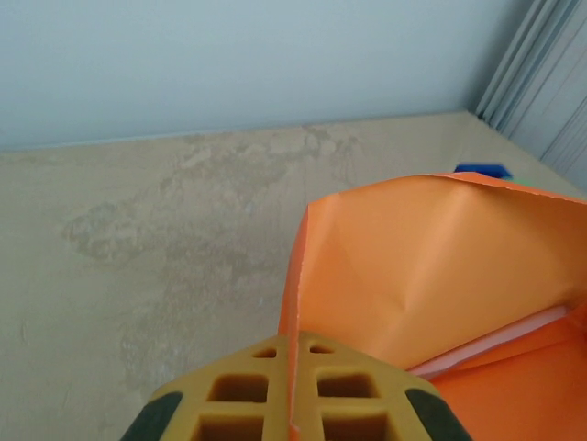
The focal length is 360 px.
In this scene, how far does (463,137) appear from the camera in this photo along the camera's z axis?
0.586 metres

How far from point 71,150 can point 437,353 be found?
446mm

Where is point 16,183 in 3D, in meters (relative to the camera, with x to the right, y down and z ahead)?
(-0.282, -0.036, 0.365)

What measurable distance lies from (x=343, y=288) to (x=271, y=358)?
0.108 ft

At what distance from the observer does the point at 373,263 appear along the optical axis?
4.08 inches

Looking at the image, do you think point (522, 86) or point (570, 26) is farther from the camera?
point (522, 86)

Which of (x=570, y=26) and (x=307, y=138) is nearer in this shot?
(x=307, y=138)

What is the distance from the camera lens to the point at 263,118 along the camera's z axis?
591 millimetres

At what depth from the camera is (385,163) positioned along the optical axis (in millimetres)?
491

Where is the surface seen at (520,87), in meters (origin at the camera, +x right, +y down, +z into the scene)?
(0.423, -0.238, 0.648)

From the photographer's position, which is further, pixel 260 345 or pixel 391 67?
pixel 391 67

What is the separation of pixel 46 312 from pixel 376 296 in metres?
0.273

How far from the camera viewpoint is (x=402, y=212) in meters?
0.105

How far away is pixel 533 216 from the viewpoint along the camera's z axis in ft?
0.362

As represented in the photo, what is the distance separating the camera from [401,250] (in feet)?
0.343

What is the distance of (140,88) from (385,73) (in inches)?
15.97

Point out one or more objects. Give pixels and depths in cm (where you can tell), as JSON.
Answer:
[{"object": "box", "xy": [495, 338]}, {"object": "paper", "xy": [431, 266], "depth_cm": 10.6}]

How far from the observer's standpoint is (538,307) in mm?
131
